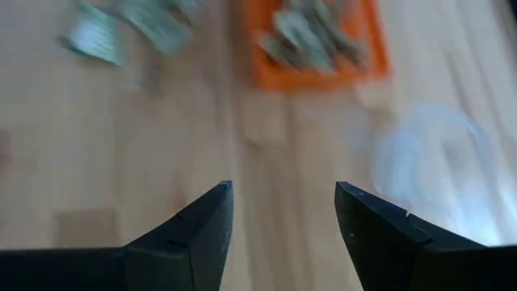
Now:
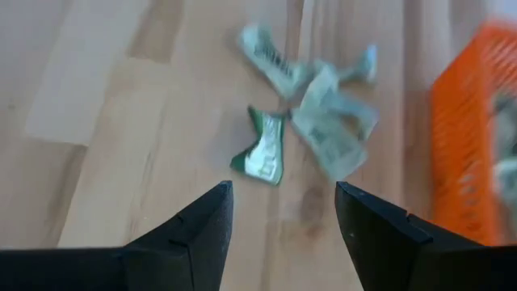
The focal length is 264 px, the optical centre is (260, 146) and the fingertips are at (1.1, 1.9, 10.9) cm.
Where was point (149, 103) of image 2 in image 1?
out of view
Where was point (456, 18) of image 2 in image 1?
out of view
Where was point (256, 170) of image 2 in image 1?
[91, 49]
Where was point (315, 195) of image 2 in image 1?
[155, 68]
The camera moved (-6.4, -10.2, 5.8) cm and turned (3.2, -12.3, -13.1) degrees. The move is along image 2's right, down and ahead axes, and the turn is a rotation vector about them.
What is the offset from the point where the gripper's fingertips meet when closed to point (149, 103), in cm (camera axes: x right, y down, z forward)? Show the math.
Same point in image 1: out of view, so can't triangulate
Estimated depth ≈ 19.3 cm
Right of the camera = (x − centre x) × depth / focal length = (149 − 260) × 19.3 / 264 = -8.1 cm
Down from the camera = (y − centre y) × depth / focal length = (103 − 146) × 19.3 / 264 = -3.1 cm
From the fingertips = (right, down, depth) − fingertips = (-8.1, -3.1, 19.3) − (1.1, 1.9, 10.9) = (-9.2, -5.0, 8.4) cm
Between the fingers? no
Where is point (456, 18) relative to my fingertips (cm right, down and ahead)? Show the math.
Same point in image 1: out of view, so can't triangulate
Estimated depth ≈ 25.0 cm
Right of the camera ≈ 18.9 cm
Down from the camera ≈ -12.3 cm
From the fingertips = (right, down, depth) − fingertips = (18.9, -12.3, 25.0) − (1.1, 1.9, 10.9) = (17.8, -14.2, 14.1) cm
Between the fingers? no
